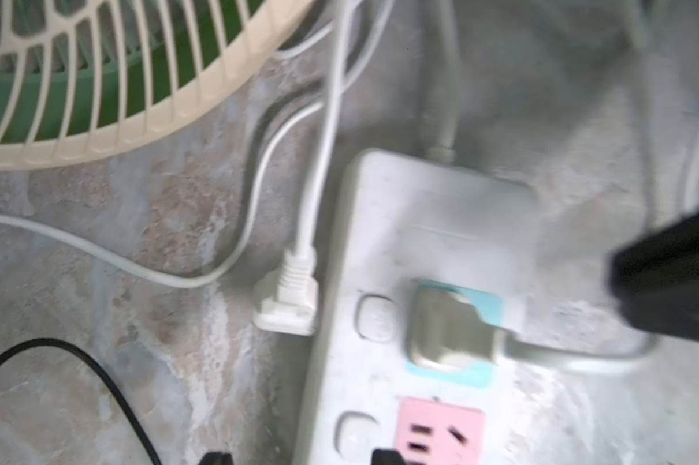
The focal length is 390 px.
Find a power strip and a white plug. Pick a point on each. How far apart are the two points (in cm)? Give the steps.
Power strip: at (437, 225), depth ≈ 14.7 cm
White plug: at (287, 293), depth ≈ 14.8 cm
Difference in the image plane ≈ 6.2 cm
Depth difference = 14.8 − 14.7 = 0.1 cm
Distance = √(difference in the image plane² + depth difference²) = √(6.2² + 0.1²) = 6.2 cm
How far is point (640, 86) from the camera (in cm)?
18.8
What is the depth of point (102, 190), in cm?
16.3
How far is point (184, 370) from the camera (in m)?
0.17
